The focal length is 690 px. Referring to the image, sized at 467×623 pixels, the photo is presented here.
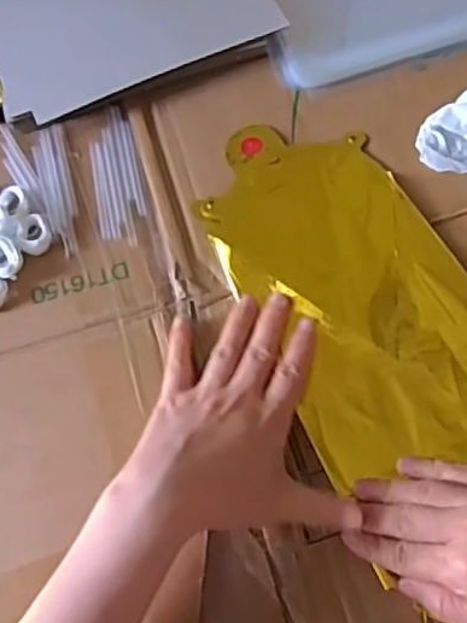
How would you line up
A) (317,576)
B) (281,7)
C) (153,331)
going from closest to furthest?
(317,576), (153,331), (281,7)

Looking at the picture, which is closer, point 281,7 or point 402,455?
point 402,455

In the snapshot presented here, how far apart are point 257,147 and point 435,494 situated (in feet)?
0.890

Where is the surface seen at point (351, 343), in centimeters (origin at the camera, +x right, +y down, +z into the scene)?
(7.5, 2.0, 42.5)

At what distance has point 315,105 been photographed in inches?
19.98

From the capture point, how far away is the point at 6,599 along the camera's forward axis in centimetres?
40.3

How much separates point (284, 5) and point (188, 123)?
0.126 metres

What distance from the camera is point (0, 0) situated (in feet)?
1.882

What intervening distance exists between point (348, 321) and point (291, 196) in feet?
0.338

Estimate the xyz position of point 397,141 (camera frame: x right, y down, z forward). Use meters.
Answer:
(0.117, -0.119, 0.479)

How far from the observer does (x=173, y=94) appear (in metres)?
0.529

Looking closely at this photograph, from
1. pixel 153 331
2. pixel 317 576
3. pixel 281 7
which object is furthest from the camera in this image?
pixel 281 7

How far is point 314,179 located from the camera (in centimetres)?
48.0

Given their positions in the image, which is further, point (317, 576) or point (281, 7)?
point (281, 7)

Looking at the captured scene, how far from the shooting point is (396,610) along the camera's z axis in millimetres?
367

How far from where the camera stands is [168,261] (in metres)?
0.472

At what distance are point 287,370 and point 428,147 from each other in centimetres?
19.0

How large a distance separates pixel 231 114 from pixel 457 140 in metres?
0.165

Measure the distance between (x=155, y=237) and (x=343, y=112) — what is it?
163 mm

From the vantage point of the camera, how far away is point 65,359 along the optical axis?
1.482 ft

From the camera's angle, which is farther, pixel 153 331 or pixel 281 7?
pixel 281 7

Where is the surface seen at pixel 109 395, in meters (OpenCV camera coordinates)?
(-0.073, 0.052, 0.438)

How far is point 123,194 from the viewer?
19.61 inches
